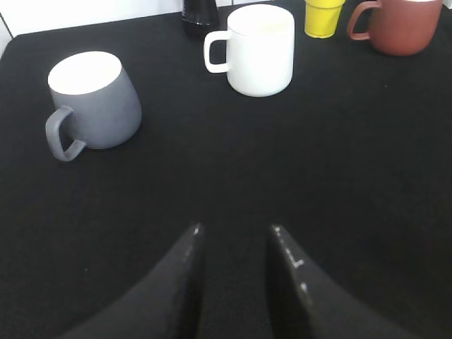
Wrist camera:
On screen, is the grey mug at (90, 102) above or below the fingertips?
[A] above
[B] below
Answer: A
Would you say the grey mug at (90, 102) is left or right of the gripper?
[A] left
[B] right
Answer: A
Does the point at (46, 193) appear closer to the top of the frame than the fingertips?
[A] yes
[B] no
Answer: A
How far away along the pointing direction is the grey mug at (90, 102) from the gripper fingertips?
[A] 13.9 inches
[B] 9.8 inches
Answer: B
